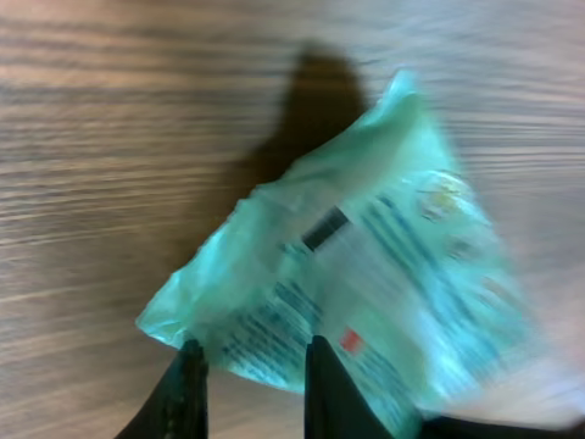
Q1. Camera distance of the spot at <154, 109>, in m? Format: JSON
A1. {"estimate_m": 0.078}

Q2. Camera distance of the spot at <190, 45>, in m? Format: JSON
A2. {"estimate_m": 0.075}

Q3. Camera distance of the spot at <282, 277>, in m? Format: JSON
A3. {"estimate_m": 0.096}

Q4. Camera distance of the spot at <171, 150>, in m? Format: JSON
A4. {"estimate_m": 0.084}

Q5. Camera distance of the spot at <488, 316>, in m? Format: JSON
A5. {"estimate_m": 0.120}

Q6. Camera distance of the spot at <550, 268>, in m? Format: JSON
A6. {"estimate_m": 0.205}

